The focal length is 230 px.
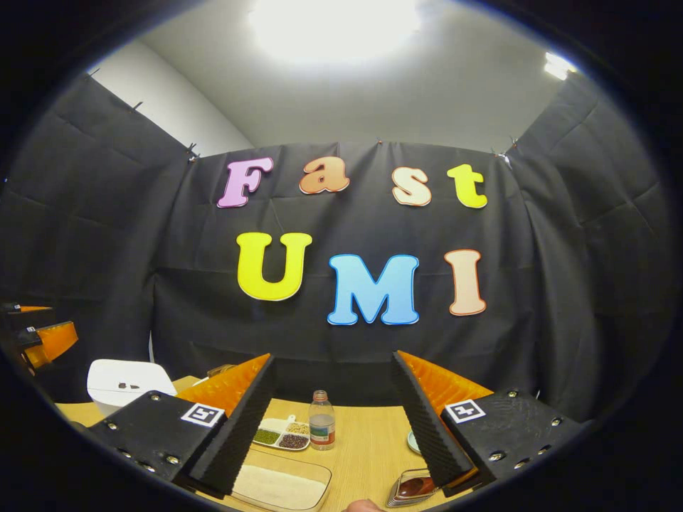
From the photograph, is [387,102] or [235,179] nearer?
[235,179]

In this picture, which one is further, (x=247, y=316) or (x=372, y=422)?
(x=247, y=316)

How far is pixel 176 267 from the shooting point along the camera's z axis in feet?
3.03

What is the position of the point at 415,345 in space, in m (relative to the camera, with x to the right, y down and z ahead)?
(0.291, 0.391, 0.780)

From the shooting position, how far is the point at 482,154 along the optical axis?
3.361ft

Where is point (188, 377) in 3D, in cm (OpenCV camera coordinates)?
(-68.8, 62.5, 70.7)

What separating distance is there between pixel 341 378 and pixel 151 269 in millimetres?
1124

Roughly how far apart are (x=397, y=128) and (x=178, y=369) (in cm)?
313.7

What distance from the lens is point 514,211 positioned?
2.830 feet

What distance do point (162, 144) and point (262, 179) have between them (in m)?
0.90

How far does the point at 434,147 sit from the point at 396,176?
375 millimetres

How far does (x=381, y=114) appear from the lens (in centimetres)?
204.7

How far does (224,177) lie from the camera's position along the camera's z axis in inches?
41.47

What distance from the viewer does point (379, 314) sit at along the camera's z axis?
2.747 feet

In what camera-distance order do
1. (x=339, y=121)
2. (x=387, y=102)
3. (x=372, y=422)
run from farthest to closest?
(x=339, y=121)
(x=387, y=102)
(x=372, y=422)

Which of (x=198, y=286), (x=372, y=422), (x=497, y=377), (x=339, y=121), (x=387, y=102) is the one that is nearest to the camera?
(x=372, y=422)

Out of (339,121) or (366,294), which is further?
(339,121)

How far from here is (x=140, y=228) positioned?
2.796 feet

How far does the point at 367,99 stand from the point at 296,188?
1809 mm

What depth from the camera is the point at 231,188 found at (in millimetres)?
1025

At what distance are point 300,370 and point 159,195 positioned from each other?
1.33m

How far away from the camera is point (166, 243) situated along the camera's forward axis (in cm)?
97.6

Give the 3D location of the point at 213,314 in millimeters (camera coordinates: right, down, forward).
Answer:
(-567, 297, 865)
